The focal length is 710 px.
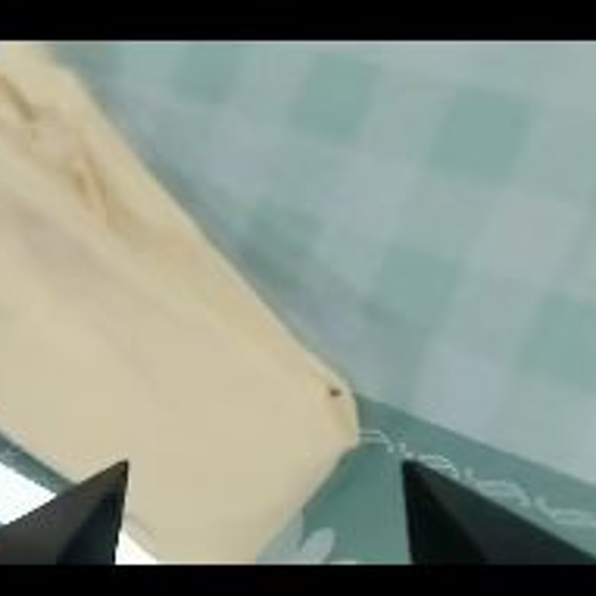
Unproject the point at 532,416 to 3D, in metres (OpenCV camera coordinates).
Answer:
(0.109, 0.055, 0.336)

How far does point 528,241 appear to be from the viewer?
333mm

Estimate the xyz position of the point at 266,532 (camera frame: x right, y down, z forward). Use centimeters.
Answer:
(-1.7, 12.7, 38.2)

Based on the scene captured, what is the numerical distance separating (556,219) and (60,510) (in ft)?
0.838

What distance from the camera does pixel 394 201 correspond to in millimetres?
360

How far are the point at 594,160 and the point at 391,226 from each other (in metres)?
0.094

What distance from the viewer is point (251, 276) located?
0.398 meters

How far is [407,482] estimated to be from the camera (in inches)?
7.40

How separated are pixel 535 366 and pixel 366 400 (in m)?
0.085

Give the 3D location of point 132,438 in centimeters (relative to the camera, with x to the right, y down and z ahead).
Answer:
(-9.4, 8.0, 39.8)

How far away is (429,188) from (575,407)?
0.400 ft

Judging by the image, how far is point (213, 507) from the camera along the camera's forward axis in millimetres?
383

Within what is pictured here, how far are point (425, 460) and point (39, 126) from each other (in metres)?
0.297

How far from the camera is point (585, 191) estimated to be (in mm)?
322

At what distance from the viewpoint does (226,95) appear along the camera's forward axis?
15.65 inches

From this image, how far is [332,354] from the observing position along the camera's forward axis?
1.244 feet

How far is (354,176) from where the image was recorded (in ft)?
1.211

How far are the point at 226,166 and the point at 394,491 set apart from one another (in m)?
0.197
